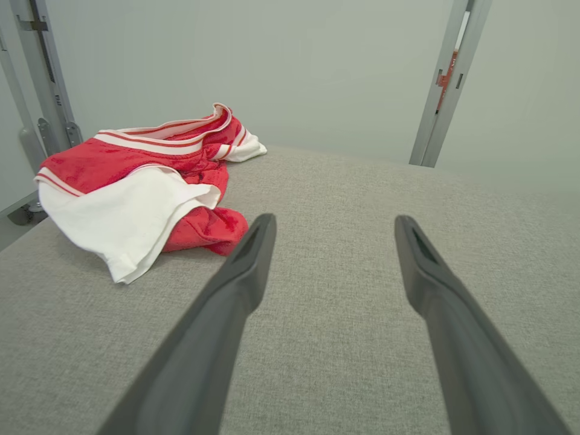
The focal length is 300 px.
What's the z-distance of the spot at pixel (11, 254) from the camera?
~11.3 in

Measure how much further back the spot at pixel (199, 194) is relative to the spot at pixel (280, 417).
~3.9 in

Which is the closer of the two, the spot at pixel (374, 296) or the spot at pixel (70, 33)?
the spot at pixel (374, 296)

